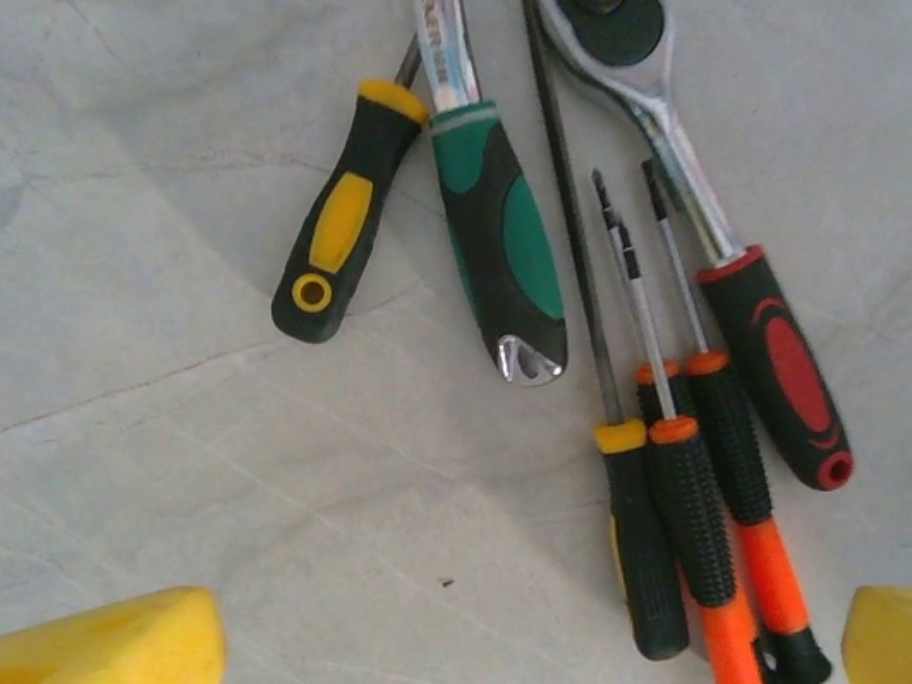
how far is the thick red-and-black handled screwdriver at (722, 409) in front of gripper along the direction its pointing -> Around 3 in.
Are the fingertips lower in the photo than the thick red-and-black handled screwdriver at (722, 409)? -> Yes.
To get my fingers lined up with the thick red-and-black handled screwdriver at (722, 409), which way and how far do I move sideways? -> Right by 2 in.
